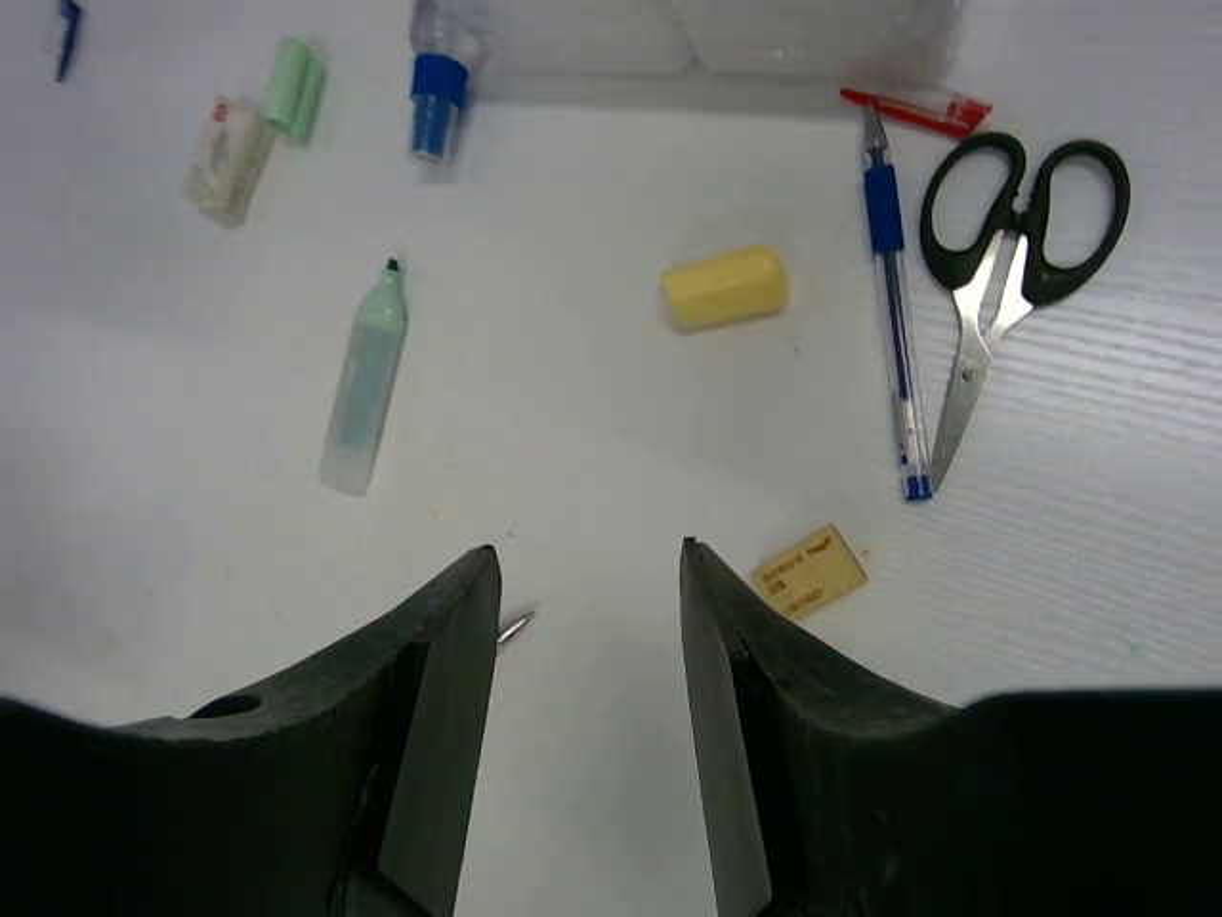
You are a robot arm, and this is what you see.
5 centimetres wide hole, the yellow cap pass or not
Answer:
yes
Quick check: width of the pale-green marker? Write numbers in words.
Answer:
two centimetres
Whats the length of the yellow cap
Write numbers in words.
Answer:
four centimetres
The pale-green marker: how long? Write numbers in words.
Answer:
eleven centimetres
What's the spatial distance between the pale-green marker @ (379, 325) and the scissors @ (1037, 281)? Write numbers in words.
Answer:
twenty-five centimetres
Which is nearer in depth, the pale-green marker or the scissors @ (1037, 281)?
Answer:
the scissors
